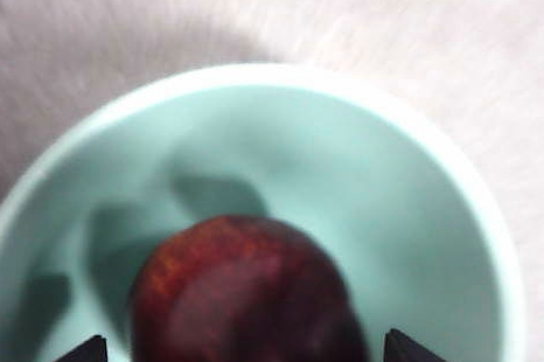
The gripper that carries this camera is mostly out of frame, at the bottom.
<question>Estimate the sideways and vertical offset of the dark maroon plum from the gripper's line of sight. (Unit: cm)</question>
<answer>0.1 cm to the left and 0.8 cm up.</answer>
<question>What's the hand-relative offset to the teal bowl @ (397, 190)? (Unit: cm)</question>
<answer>3.7 cm to the right, 3.0 cm up and 2.5 cm forward.</answer>
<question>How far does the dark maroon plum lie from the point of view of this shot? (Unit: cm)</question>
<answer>~11.0 cm.</answer>
